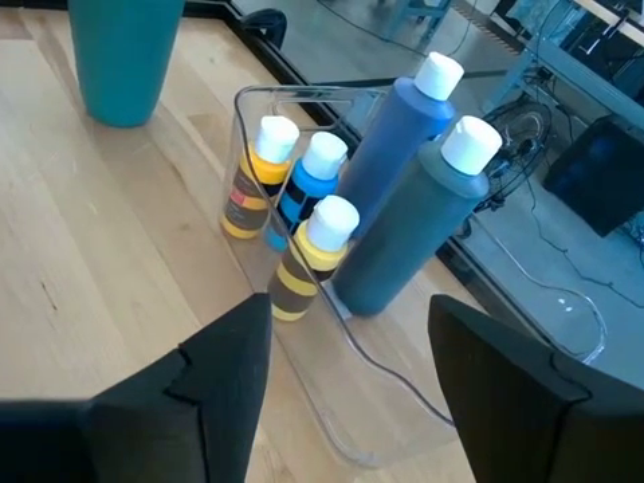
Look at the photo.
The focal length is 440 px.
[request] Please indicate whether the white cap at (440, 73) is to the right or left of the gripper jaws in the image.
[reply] Right.
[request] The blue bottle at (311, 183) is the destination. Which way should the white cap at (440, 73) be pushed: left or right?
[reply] Left.
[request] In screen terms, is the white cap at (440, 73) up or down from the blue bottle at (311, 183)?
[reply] Up.
